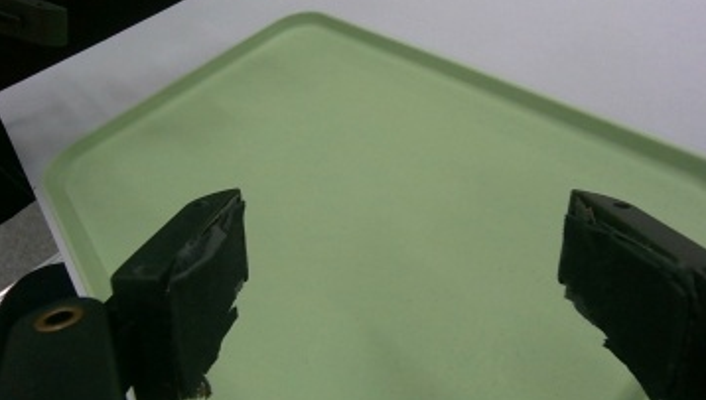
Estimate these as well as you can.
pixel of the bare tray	column 393, row 133
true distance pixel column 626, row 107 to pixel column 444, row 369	19.4 cm
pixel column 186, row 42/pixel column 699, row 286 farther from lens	pixel column 186, row 42
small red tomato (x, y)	not found
